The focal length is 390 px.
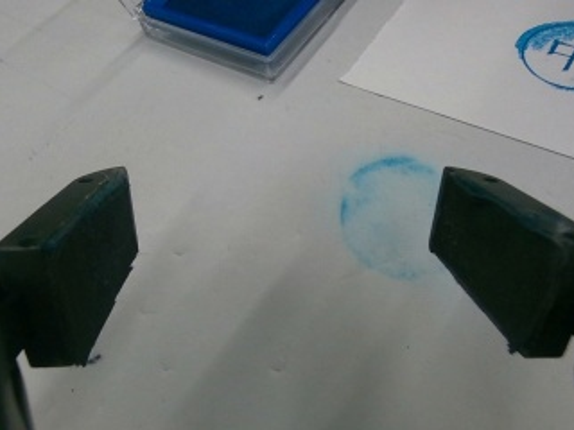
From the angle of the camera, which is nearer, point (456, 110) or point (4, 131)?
point (456, 110)

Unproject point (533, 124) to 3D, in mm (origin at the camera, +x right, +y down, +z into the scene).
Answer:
(95, -35, 155)

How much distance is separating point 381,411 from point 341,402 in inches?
0.44

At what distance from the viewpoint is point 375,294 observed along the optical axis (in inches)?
5.10

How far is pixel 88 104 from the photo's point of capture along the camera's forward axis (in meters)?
0.190

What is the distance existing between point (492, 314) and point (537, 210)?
0.024m

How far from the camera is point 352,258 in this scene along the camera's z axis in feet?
0.448

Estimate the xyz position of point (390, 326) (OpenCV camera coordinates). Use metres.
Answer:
(0.032, 0.035, 0.124)

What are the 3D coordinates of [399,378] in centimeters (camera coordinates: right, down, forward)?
(3.3, 4.9, 11.7)

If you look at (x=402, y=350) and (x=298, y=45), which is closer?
(x=402, y=350)

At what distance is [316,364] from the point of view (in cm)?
12.1

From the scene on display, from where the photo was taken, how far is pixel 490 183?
9.1 centimetres

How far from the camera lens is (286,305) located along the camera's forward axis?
0.131 meters

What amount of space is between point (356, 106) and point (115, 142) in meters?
0.110

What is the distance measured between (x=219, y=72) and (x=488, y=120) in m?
0.122

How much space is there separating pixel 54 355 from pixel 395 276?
0.331 ft

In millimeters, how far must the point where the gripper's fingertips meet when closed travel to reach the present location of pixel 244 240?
42

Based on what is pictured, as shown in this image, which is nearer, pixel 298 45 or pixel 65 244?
pixel 65 244

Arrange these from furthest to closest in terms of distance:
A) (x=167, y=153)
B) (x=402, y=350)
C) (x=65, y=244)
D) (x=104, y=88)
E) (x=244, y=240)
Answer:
(x=104, y=88)
(x=167, y=153)
(x=244, y=240)
(x=402, y=350)
(x=65, y=244)

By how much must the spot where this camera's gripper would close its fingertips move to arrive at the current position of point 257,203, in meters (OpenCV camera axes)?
(-0.010, 0.000, 0.044)

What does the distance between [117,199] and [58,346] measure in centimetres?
3.4

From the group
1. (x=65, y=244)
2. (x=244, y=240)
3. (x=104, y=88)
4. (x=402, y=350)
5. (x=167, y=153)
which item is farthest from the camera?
(x=104, y=88)

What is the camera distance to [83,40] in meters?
0.218

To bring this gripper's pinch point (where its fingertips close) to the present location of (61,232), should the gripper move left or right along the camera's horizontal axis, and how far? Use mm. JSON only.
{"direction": "left", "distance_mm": 38}

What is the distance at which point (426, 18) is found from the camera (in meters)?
0.191

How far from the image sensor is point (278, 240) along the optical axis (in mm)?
143

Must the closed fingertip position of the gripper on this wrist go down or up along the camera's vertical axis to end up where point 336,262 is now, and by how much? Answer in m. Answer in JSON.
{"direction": "down", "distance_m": 0.021}
